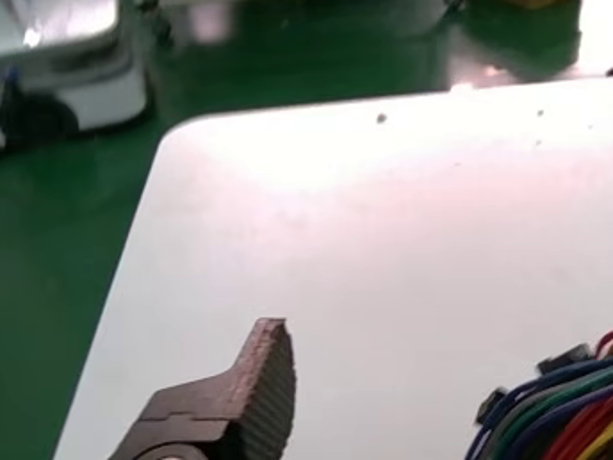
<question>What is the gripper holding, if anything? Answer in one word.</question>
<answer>Nothing</answer>
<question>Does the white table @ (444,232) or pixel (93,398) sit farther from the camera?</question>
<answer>the white table @ (444,232)</answer>
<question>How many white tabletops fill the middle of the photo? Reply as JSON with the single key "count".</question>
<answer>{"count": 1}</answer>
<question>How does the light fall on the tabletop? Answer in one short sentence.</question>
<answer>Bright light glares off the far part of the tabletop, washing it out.</answer>
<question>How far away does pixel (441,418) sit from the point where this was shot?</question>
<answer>around 20.0 inches</answer>
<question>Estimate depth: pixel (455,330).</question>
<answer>around 22.5 inches</answer>
